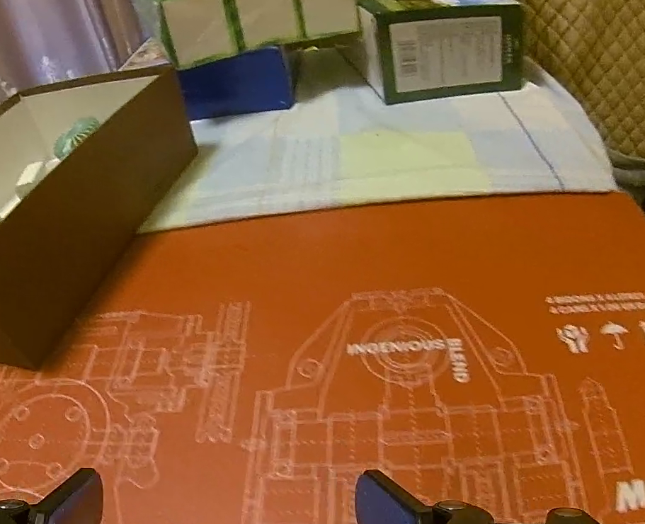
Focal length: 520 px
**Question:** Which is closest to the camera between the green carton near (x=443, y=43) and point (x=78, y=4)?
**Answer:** The green carton near (x=443, y=43)

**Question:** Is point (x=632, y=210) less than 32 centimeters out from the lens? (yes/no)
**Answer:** No

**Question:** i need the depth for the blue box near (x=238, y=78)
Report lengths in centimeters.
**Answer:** 66.0 centimeters

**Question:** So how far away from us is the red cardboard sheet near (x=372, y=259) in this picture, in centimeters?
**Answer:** 44.6 centimeters

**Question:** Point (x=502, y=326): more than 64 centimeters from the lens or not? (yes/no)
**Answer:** No

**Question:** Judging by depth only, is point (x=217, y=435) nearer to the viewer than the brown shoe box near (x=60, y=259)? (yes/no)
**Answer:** Yes

